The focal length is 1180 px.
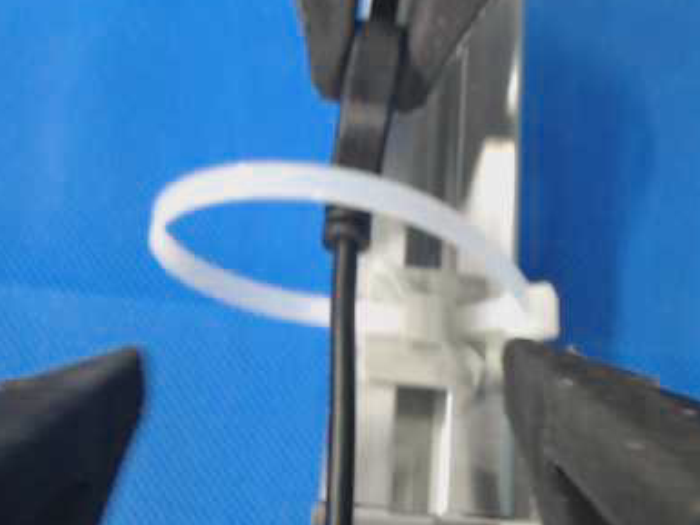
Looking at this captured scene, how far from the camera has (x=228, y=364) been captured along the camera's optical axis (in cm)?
22.0

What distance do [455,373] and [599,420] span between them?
2.80 inches

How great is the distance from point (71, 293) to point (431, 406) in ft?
0.257

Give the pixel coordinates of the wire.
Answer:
(340, 464)

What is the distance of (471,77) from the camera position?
0.216 m

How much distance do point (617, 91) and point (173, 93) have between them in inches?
3.62

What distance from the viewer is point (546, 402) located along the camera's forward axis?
0.136m

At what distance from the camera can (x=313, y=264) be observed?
22.9 cm

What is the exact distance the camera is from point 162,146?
24.1cm

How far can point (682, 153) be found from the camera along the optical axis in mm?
241

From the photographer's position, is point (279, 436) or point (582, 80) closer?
point (279, 436)

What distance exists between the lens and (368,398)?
0.188 meters

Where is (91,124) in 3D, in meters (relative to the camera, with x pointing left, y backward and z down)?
(0.053, -0.243, -0.028)

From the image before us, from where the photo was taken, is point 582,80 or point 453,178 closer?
point 453,178

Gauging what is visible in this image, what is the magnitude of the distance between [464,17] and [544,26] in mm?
88

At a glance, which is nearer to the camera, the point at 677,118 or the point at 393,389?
the point at 393,389

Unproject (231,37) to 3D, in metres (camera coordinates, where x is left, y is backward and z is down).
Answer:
(0.025, -0.252, -0.048)

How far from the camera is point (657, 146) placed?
24.2 centimetres
